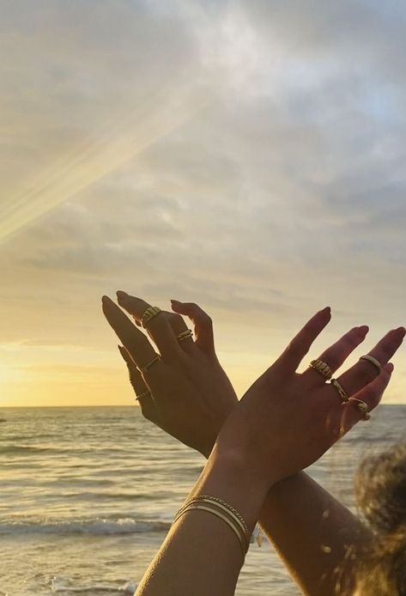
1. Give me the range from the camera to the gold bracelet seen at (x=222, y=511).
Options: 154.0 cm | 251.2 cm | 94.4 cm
94.4 cm
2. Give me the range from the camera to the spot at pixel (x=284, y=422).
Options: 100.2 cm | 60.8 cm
100.2 cm
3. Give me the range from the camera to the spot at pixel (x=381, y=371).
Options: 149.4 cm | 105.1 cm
105.1 cm
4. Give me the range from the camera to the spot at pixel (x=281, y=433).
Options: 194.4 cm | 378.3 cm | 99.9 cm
99.9 cm
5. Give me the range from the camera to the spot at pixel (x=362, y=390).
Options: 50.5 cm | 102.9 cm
102.9 cm
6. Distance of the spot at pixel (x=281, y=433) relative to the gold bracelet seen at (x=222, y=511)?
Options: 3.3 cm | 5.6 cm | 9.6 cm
9.6 cm
